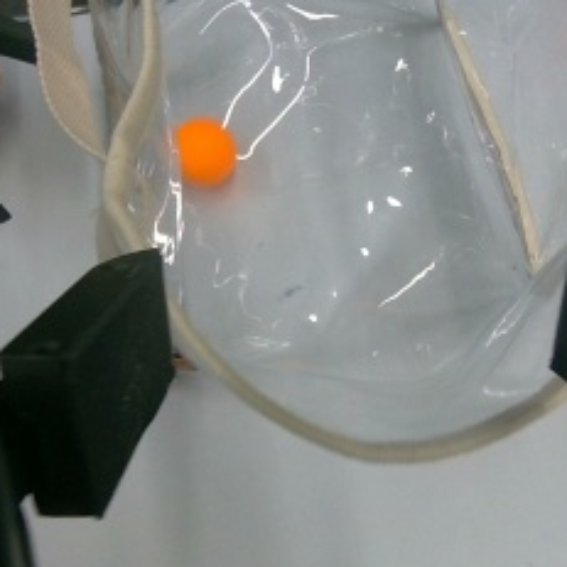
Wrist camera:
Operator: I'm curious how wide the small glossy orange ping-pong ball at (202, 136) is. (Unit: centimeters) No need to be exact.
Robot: 3 cm wide.
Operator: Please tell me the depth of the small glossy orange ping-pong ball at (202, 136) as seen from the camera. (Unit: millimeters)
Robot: Depth: 323 mm.
